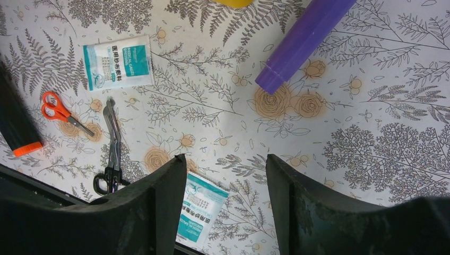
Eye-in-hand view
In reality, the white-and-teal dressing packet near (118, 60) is 6 cm wide.
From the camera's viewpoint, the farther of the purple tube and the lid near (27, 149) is the lid.
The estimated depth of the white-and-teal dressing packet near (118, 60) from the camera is 29 cm.
